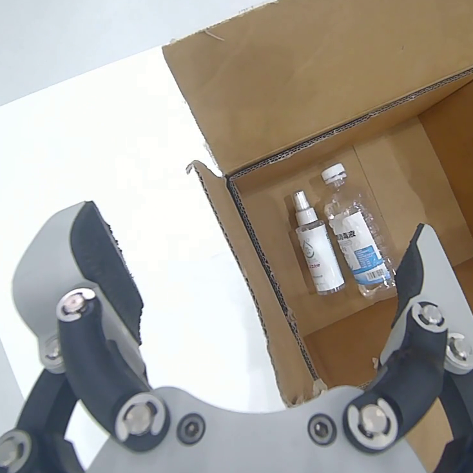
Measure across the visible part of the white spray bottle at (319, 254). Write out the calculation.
Actual size ≈ 13.9 cm
Opposite edges: (297, 191), (332, 292)
Size in pixels = √((332 - 297)² + (292 - 191)²) = 107 px
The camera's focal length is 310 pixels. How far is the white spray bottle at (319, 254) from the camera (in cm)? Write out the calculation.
Distance from the camera = focal length × actual size / size in pixels = 310 × 13.9 / 107 = 40.3 cm
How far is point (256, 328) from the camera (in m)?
0.438
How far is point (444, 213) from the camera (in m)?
0.441
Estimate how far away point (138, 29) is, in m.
1.069
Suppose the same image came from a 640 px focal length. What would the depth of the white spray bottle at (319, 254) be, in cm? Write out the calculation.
Distance from the camera = focal length × actual size / size in pixels = 640 × 13.9 / 107 = 83.1 cm
